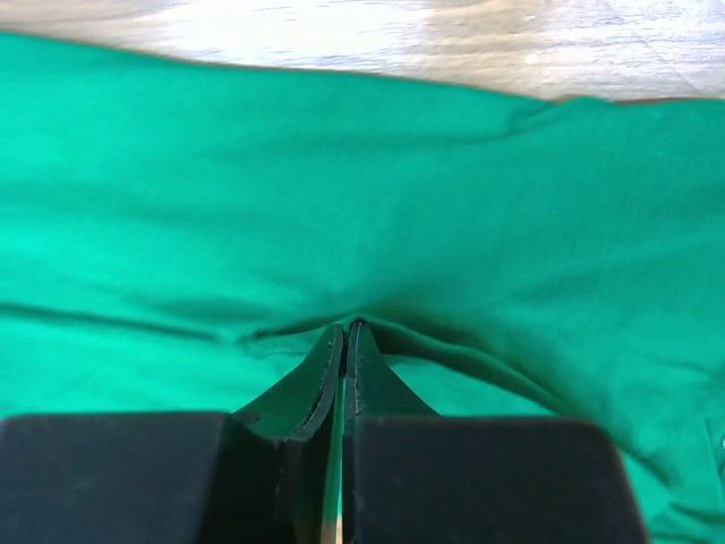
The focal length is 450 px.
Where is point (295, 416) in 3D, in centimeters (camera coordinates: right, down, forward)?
(-1.2, 2.3, 7.4)

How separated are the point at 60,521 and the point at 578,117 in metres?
0.147

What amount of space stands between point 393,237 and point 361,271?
0.019 meters

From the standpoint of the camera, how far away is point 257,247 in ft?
0.594

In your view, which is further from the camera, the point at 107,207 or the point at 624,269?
the point at 107,207

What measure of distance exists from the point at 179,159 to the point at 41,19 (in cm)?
6.8

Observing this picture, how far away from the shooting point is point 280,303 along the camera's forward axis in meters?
0.186

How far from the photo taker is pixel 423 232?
0.158 m

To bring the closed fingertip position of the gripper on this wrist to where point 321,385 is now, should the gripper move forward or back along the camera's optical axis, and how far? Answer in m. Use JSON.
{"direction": "back", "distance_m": 0.057}

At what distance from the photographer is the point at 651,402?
0.164 metres

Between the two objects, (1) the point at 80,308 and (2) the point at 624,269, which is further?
(1) the point at 80,308

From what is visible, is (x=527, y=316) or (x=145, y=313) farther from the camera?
(x=145, y=313)

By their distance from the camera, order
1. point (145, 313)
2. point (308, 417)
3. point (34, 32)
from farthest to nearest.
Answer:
point (145, 313) → point (34, 32) → point (308, 417)

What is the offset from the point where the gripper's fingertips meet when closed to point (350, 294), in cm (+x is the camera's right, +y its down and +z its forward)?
(0.0, -1.2, 2.6)

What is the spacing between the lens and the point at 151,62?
16.0 cm

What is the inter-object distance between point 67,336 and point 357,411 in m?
0.217

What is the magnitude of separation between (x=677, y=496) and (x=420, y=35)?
0.197 m

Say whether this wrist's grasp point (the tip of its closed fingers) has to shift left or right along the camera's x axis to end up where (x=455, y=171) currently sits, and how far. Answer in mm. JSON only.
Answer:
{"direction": "right", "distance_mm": 35}

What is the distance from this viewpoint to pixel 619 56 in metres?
0.124

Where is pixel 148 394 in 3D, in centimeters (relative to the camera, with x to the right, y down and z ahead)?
(-11.3, 6.3, 23.3)

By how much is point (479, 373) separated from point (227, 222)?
117 millimetres

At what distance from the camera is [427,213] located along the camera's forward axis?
0.510 feet

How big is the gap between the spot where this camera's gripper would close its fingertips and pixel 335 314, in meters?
0.032

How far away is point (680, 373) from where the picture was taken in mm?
158

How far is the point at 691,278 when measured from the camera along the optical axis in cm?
14.2

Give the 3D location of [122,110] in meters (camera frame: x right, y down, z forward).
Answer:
(-0.093, -0.063, 0.171)

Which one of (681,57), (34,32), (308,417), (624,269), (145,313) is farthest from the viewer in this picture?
(145,313)
